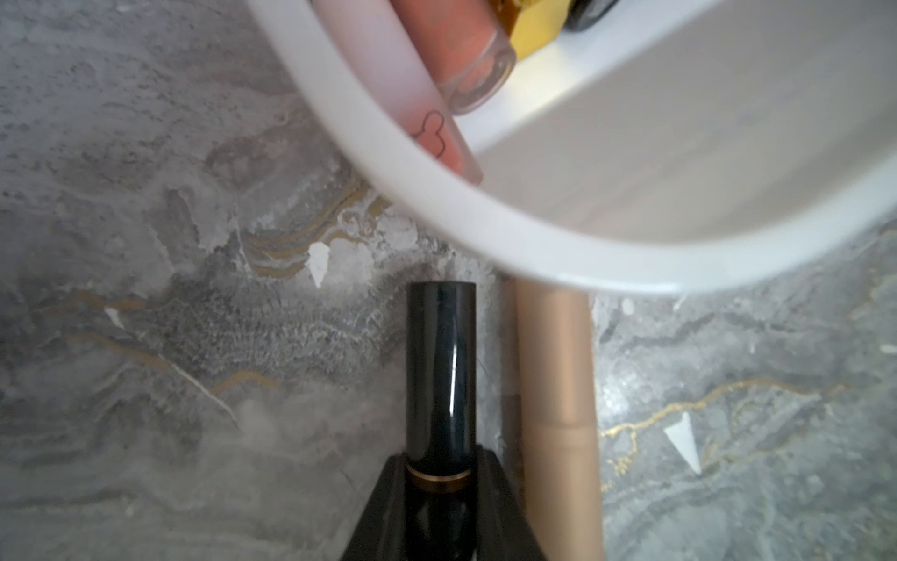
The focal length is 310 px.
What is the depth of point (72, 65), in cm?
9.2
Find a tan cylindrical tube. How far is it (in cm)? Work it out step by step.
Pixel: (558, 423)
Opposite edges: (521, 421), (596, 418)
Apparent size = sqrt((596 - 521)^2 + (421 - 418)^2) = 75 px
Actual size ≈ 1.9 cm
Distance = focal length * actual size / apparent size = 310 * 1.9 / 75 = 7.9 cm
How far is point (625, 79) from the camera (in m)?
0.099
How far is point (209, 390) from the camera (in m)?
0.093
